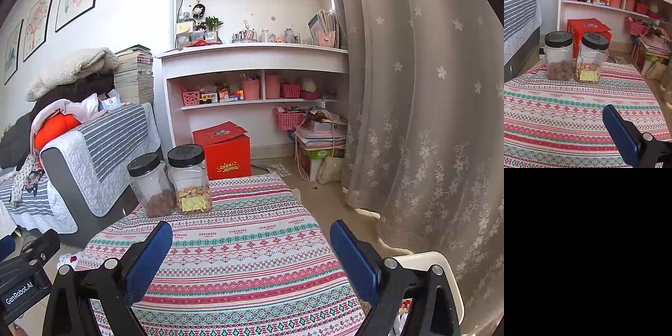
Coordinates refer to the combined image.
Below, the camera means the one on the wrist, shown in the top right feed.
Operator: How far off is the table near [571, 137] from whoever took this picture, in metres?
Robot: 0.355 metres
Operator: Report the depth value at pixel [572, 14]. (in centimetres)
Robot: 115.7 centimetres
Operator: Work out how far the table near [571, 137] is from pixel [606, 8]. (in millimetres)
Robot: 1156 millimetres
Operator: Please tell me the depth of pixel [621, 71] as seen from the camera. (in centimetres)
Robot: 63.5 centimetres
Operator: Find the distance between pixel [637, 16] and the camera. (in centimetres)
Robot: 119.7 centimetres
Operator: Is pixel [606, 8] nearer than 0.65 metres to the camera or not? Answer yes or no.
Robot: No
